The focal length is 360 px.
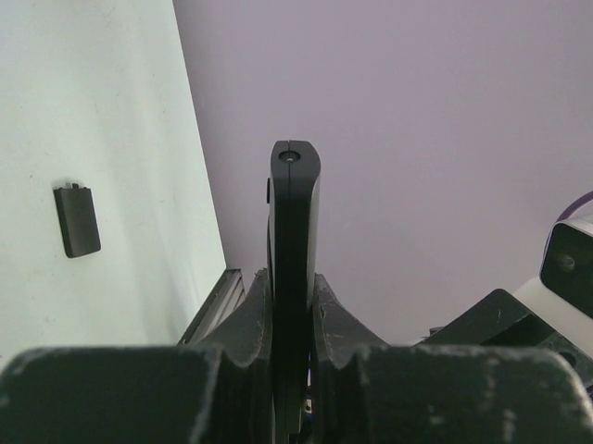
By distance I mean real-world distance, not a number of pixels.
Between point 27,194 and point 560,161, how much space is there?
0.830 meters

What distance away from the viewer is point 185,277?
1.708 ft

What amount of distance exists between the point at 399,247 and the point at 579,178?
0.371m

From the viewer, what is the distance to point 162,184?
48.0 centimetres

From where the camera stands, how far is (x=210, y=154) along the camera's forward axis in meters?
0.719

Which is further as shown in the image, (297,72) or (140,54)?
(297,72)

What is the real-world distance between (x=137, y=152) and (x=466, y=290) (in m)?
0.694

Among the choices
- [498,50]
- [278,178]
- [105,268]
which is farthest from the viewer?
[498,50]

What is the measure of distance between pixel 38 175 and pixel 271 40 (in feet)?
1.688

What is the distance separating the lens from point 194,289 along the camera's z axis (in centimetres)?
54.3

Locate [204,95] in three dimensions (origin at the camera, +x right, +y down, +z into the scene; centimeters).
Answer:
(-18.2, -24.7, 68.8)

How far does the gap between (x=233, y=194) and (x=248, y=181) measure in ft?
0.141

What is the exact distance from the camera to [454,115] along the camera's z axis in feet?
2.218

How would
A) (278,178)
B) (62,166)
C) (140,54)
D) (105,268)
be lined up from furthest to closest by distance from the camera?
(140,54) → (105,268) → (62,166) → (278,178)

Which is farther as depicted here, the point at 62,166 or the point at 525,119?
the point at 525,119

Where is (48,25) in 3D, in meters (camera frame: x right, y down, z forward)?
(-0.209, -0.166, 0.298)

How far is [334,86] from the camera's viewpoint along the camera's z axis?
26.58 inches

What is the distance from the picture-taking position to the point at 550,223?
0.729 m

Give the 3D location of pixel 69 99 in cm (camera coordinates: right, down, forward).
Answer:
(-20.1, -11.0, 31.3)

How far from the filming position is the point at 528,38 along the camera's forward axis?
636 millimetres

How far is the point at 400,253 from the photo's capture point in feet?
2.486

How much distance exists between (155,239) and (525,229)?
0.703 m

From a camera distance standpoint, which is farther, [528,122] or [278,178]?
[528,122]
